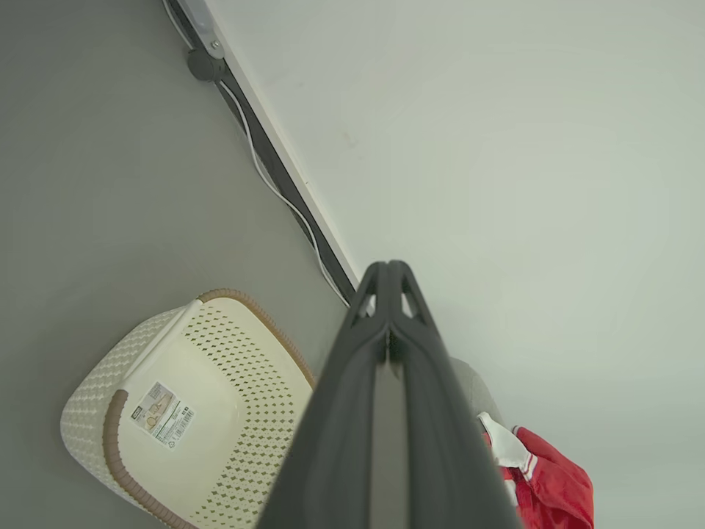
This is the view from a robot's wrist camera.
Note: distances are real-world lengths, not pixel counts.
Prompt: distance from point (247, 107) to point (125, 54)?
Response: ~18.6 centimetres

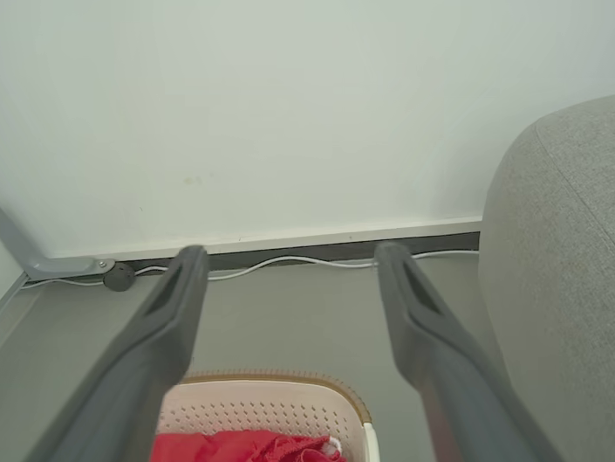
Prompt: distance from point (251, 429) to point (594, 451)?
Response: ~33.3 centimetres

